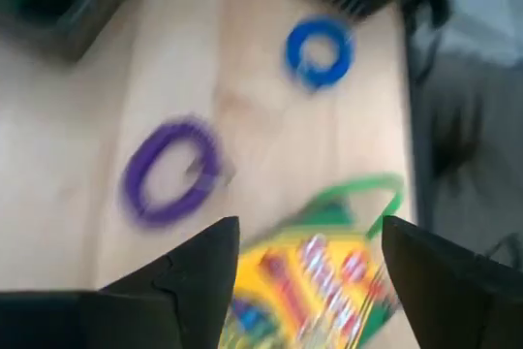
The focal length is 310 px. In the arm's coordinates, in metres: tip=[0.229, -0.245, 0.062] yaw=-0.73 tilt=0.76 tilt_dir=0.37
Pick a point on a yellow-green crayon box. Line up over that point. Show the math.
Yellow-green crayon box: at (305, 281)
Spot straight below the gripper: (265, 245)
Error right in the picture ≈ 0.022 m
Error up in the picture ≈ -0.017 m
Picture right, in the arm's axes = (cos(yaw), sin(yaw)) = (cos(-0.73), sin(-0.73)) = (0.745, -0.667)
Picture up, in the arm's axes = (-sin(yaw), cos(yaw)) = (0.667, 0.745)
Move = error right · picture right + error up · picture up = 0.022 · (0.745, -0.667) + (-0.017) · (0.667, 0.745) = (0.005, -0.027) m
Goal = tip + move = (0.229, -0.245) + (0.005, -0.027) = (0.234, -0.272) m
Distance to move = √(0.005² + (-0.027)²) = 0.027 m
Already lined up (within 0.02 m)? 0.027 ≥ 0.02, so no
